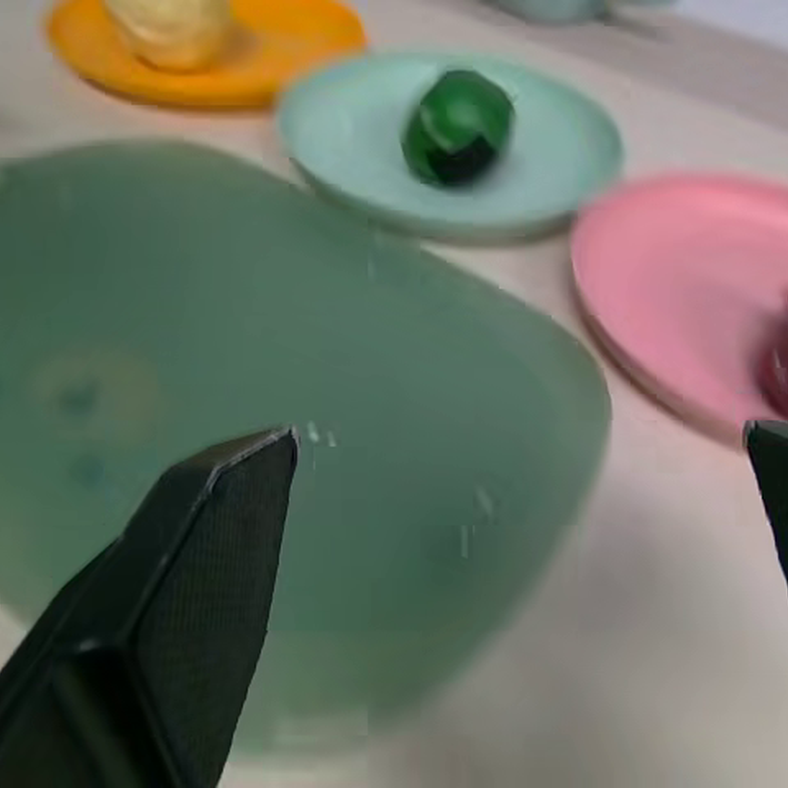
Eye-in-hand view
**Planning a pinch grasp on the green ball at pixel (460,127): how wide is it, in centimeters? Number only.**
5.0

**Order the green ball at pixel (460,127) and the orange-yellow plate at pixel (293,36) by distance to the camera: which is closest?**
green ball

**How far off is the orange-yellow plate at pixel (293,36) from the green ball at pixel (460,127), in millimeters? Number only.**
211

